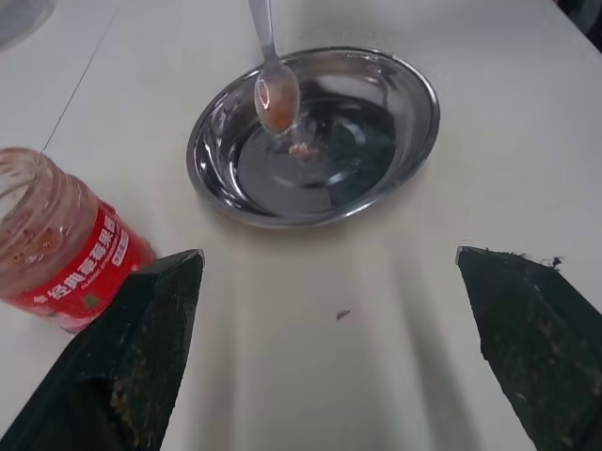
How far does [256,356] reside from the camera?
0.163 metres

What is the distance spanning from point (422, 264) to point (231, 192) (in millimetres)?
107

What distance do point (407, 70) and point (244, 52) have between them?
0.164 m

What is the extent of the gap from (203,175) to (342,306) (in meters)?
0.106

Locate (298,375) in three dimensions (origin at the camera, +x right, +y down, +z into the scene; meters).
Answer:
(-0.001, 0.062, 0.155)

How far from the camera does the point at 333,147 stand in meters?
0.219

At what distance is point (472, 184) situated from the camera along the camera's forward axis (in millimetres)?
189

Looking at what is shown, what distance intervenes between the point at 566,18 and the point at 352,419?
0.962 ft

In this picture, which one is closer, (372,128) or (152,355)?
(152,355)

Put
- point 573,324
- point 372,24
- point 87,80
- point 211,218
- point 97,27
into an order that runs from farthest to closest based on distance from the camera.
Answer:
point 97,27, point 87,80, point 372,24, point 211,218, point 573,324

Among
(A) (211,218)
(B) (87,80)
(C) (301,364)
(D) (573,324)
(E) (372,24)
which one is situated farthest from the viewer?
(B) (87,80)

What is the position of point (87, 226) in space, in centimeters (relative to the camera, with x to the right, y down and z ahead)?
(-8.9, 0.0, 15.3)

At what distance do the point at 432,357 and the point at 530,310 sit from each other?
0.277ft

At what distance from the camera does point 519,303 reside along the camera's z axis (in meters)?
0.074

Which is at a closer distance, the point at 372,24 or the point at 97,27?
the point at 372,24

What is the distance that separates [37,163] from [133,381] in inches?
4.93

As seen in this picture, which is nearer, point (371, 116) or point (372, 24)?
point (371, 116)

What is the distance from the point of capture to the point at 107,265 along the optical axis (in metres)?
0.163

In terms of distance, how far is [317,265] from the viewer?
183 millimetres

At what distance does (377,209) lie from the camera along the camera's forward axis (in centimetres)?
19.3

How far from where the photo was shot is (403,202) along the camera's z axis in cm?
19.2

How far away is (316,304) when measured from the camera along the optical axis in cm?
17.1

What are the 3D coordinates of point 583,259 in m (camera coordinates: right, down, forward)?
(0.119, 0.014, 0.155)
